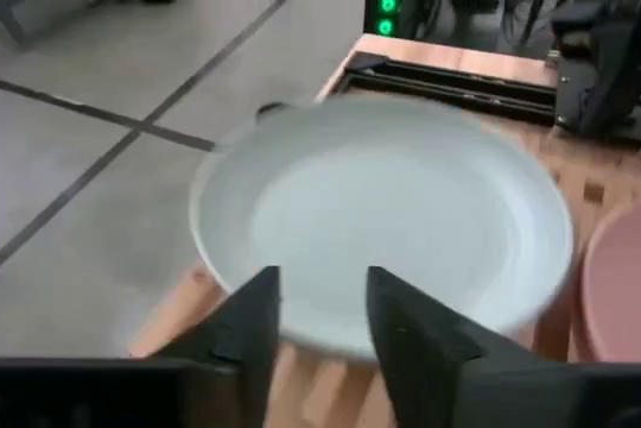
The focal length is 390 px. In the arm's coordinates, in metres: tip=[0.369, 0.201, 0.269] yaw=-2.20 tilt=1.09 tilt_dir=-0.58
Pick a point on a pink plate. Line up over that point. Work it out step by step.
Pink plate: at (627, 263)
Spot straight below the gripper: (336, 409)
Error right in the image ≈ 0.159 m
Error up in the image ≈ 0.059 m
Image right, in the arm's axes = (cos(yaw), sin(yaw)) = (cos(-2.20), sin(-2.20)) = (-0.589, -0.808)
Image up, in the arm's axes = (-sin(yaw), cos(yaw)) = (0.808, -0.589)
Move = error right × image right + error up × image up = 0.159 × (-0.589, -0.808) + 0.059 × (0.808, -0.589) = (-0.046, -0.163) m
New position = tip + move = (0.369, 0.201) + (-0.046, -0.163) = (0.323, 0.038) m
Distance to move = √((-0.046)² + (-0.163)²) = 0.169 m
Lined up already (within 0.02 m)? 0.169 ≥ 0.02, so no
